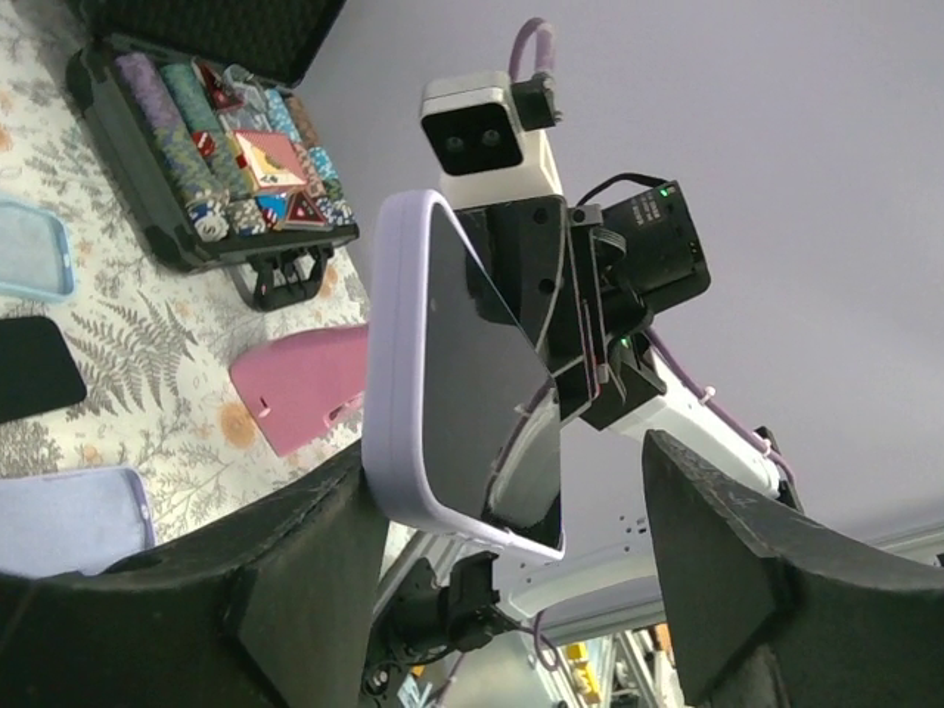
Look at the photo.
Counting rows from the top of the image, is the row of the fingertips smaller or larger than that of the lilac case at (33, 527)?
smaller

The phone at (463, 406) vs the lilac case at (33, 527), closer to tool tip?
phone

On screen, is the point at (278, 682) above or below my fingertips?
below

